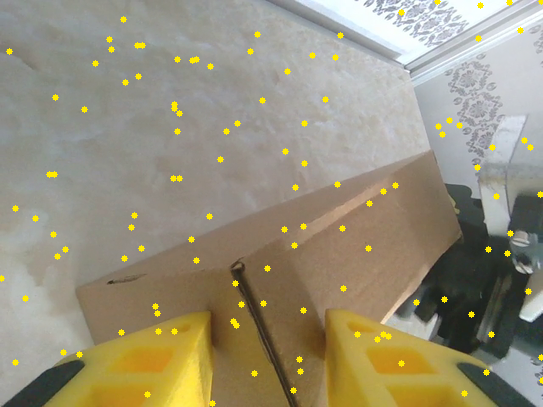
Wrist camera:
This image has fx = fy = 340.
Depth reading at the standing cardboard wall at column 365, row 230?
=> 0.128 m.
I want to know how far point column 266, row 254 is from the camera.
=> That's 0.090 m.
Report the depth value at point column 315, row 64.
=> Looks like 0.405 m.
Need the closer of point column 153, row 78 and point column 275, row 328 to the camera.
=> Going with point column 275, row 328.
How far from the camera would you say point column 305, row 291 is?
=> Somewhere near 0.096 m.
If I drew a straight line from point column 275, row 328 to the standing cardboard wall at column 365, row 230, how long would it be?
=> I get 0.060 m.
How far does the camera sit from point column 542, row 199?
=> Around 0.114 m.
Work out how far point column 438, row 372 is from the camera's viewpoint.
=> 0.061 m, roughly.
